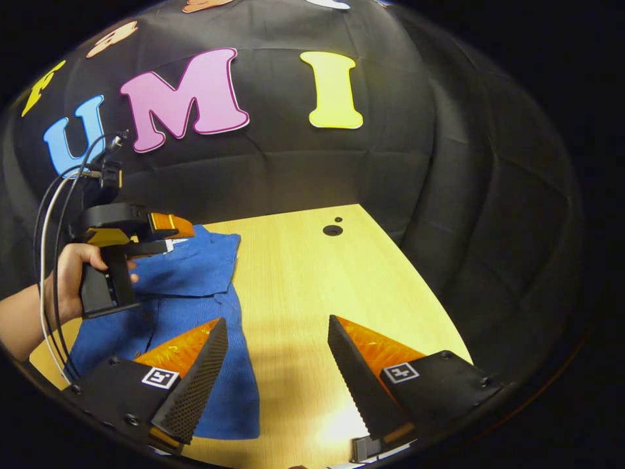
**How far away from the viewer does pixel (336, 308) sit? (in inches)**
14.4

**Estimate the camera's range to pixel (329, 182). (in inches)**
25.7

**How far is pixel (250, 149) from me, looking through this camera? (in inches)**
20.2

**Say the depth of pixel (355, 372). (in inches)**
3.4

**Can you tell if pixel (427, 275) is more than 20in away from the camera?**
Yes.

